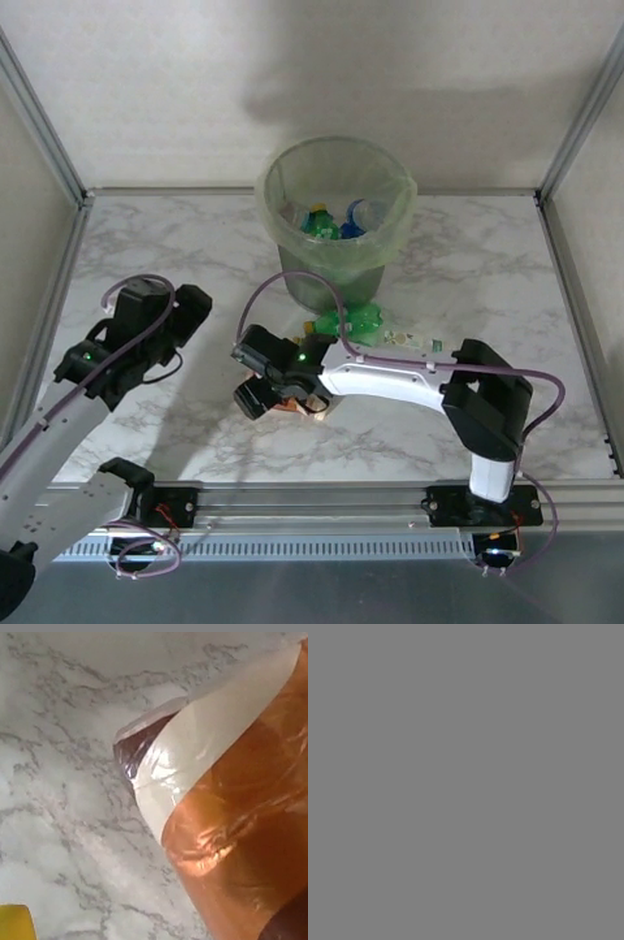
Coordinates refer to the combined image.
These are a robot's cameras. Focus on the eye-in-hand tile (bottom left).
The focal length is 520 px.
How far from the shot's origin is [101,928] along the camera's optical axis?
6.99 inches

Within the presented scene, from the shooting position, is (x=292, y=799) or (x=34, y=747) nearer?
(x=292, y=799)

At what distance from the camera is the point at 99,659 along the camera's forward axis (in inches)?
6.64

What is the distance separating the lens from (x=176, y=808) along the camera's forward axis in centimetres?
10.3

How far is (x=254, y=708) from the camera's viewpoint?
0.09m

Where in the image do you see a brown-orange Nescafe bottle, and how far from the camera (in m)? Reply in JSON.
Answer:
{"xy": [296, 870], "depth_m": 0.098}

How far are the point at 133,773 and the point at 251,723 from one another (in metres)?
0.03

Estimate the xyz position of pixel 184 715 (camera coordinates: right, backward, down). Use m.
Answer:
(0.006, -0.097, -0.014)

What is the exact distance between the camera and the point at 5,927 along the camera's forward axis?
0.299 feet

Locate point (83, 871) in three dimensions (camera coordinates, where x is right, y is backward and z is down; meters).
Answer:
(-0.022, -0.177, 0.028)

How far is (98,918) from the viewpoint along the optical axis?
177mm

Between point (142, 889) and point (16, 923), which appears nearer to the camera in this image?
point (16, 923)

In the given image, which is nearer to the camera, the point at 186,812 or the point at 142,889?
the point at 186,812

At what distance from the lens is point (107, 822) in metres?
0.17

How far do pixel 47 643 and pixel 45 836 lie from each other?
64 mm

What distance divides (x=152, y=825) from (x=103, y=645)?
3.12 inches

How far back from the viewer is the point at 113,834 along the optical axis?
0.569 ft
